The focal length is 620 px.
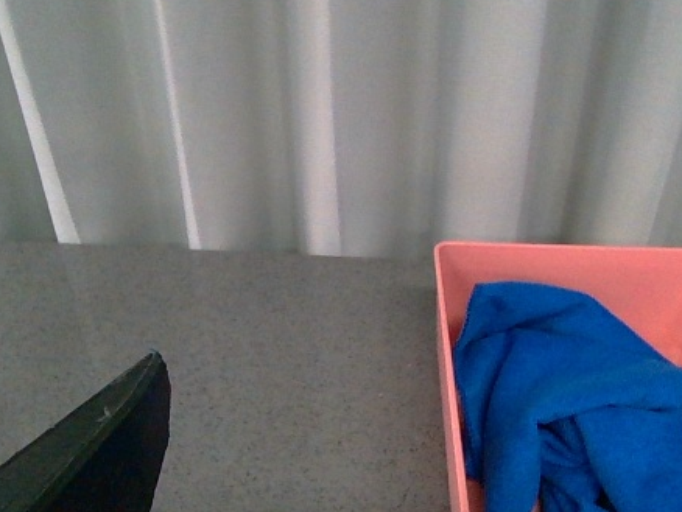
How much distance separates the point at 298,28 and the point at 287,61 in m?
0.040

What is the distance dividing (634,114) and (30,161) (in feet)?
2.128

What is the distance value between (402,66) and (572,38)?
165mm

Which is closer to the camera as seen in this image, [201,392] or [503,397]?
[503,397]

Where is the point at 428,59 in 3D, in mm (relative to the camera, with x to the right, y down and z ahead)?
(88, -196, 609)

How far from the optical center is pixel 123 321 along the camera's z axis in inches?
23.81

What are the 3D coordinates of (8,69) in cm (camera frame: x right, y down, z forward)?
(-33.6, -18.9, 62.9)

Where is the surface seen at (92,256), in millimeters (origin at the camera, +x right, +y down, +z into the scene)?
(-282, 0, 715)

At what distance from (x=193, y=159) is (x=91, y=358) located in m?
0.230

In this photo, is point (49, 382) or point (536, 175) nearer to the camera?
point (49, 382)

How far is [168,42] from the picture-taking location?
59.2 centimetres

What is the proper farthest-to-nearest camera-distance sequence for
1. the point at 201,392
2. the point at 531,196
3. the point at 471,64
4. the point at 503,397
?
the point at 531,196 → the point at 471,64 → the point at 201,392 → the point at 503,397

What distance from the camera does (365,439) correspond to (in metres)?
0.467

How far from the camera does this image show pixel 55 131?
66.5cm

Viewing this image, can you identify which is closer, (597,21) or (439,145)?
(597,21)

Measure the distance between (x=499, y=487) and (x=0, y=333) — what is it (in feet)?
1.566

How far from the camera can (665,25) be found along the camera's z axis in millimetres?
535

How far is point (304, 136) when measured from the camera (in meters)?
0.641

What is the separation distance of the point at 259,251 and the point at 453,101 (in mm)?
274

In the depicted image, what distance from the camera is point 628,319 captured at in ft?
1.754

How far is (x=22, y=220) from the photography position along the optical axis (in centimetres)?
76.6

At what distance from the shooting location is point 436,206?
687 millimetres

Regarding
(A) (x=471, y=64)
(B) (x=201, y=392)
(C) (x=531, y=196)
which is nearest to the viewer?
(B) (x=201, y=392)
